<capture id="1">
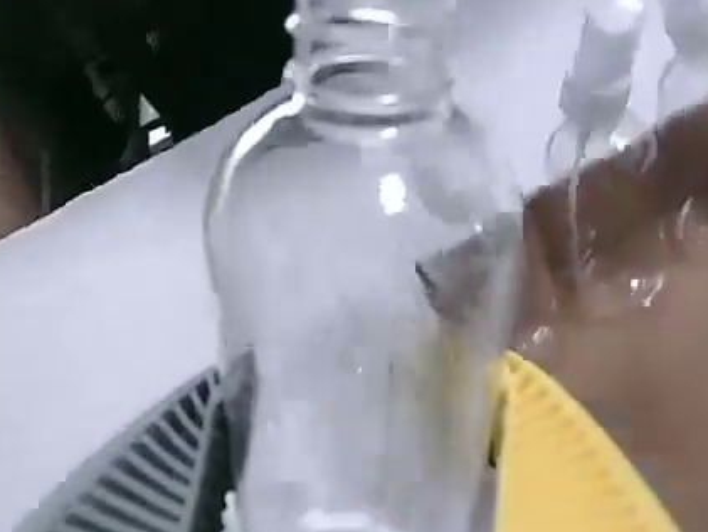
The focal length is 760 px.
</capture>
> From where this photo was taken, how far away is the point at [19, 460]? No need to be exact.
Approx. 339 millimeters
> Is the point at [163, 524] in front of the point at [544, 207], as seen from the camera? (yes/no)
Yes
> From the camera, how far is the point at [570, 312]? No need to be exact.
Approx. 317 millimeters
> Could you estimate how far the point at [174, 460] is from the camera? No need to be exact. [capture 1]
Approx. 94 millimeters
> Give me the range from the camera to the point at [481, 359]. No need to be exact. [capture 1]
Approx. 111 millimeters
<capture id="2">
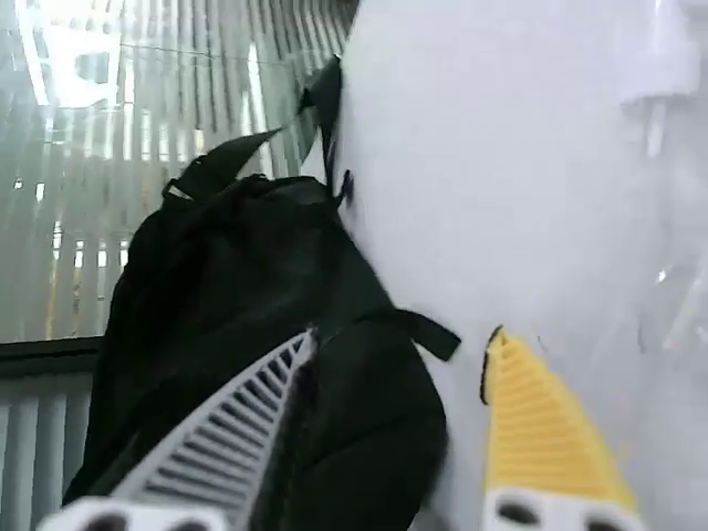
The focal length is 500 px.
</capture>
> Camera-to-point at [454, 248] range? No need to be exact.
Approx. 245 millimeters
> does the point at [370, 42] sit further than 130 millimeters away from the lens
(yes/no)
Yes
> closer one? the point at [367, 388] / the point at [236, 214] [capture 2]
The point at [367, 388]
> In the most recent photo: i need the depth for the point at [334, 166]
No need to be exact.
Approx. 354 millimeters
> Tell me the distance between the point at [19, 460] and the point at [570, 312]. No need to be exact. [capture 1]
Approx. 246 millimeters
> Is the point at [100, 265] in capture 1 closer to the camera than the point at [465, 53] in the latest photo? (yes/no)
No
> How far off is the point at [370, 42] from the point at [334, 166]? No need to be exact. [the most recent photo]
Approx. 85 millimeters
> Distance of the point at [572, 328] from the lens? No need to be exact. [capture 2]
Approx. 190 millimeters
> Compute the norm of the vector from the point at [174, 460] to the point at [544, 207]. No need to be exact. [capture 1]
Approx. 239 millimeters
